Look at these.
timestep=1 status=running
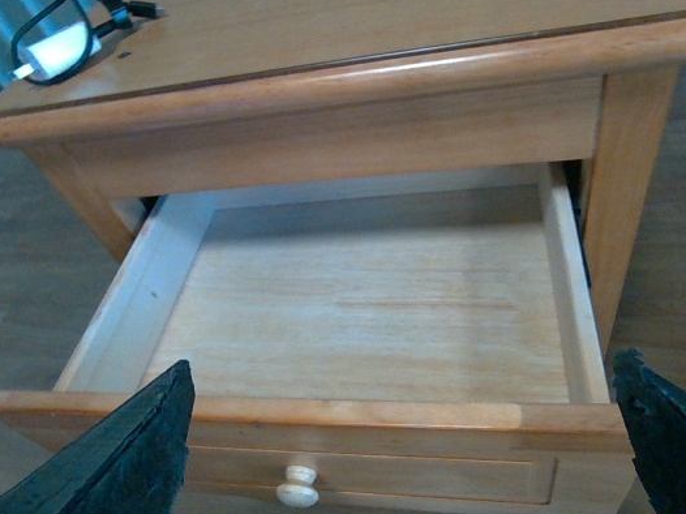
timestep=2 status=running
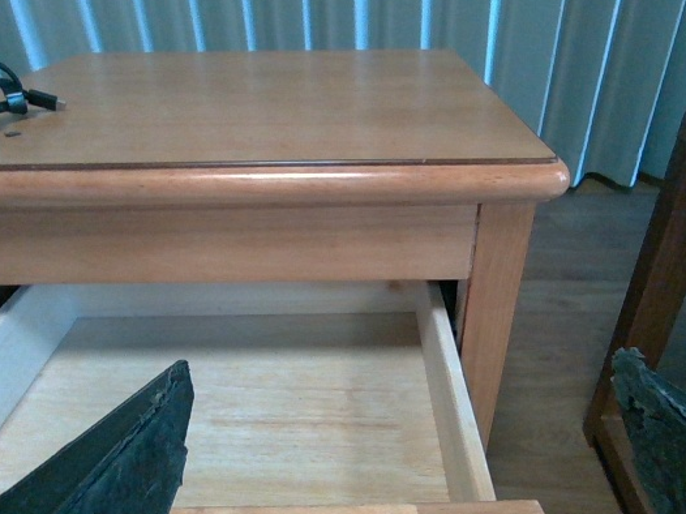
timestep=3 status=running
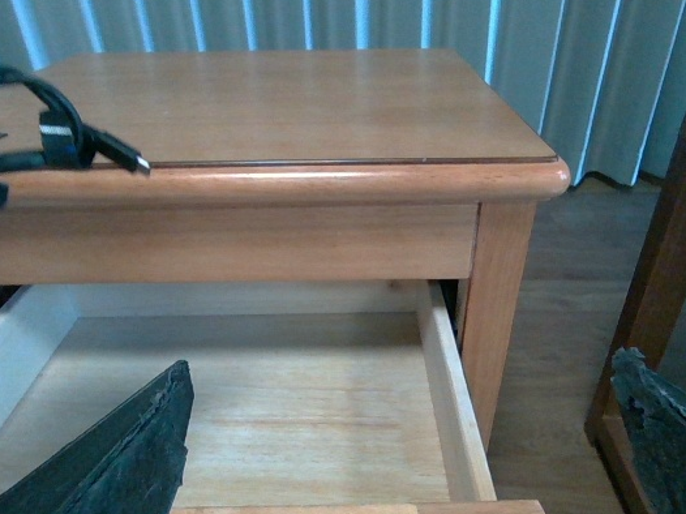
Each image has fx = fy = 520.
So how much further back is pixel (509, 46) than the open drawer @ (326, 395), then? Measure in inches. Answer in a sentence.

The range offset of pixel (509, 46) beyond the open drawer @ (326, 395) is 34.9 inches.

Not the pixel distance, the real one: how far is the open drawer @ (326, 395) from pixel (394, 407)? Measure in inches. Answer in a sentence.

The vector from the open drawer @ (326, 395) to pixel (394, 407) has a length of 2.2 inches.

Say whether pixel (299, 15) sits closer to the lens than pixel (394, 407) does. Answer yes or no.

No.

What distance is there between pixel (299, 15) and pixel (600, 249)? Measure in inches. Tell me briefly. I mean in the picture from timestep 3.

Straight-line distance, pixel (299, 15) to pixel (600, 249): 36.2 inches.

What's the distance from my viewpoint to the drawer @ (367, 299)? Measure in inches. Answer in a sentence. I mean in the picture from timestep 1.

Looking through the camera, the drawer @ (367, 299) is about 16.9 inches away.

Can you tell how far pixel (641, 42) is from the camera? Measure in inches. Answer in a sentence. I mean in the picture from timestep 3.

Pixel (641, 42) appears at a camera distance of 51.4 inches.

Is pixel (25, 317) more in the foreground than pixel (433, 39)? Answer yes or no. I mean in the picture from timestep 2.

Yes.

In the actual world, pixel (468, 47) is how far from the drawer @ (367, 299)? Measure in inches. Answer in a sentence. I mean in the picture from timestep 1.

A string stretched from pixel (468, 47) to the drawer @ (367, 299) would measure 8.5 inches.

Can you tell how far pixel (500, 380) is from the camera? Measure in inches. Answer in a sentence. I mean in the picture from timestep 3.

Pixel (500, 380) appears at a camera distance of 16.7 inches.

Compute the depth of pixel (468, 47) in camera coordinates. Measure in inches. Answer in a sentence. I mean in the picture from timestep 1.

Along the camera's viewing axis, pixel (468, 47) is 11.1 inches out.

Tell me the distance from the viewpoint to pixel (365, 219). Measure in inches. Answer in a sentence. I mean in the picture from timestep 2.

The picture puts pixel (365, 219) at a depth of 13.4 inches.

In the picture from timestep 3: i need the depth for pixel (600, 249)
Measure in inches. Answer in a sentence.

Pixel (600, 249) sits 48.1 inches from the camera.

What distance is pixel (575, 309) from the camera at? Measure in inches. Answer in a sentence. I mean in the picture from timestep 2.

Seen from the camera, pixel (575, 309) lies at a depth of 40.1 inches.

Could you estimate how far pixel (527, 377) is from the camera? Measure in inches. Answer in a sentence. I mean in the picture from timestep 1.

The depth at pixel (527, 377) is 13.8 inches.

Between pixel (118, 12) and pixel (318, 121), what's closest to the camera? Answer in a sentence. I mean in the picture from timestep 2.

Depth-wise, of pixel (118, 12) and pixel (318, 121), the nearer is pixel (318, 121).

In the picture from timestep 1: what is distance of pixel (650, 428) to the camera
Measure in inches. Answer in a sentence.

Seen from the camera, pixel (650, 428) lies at a depth of 3.3 inches.

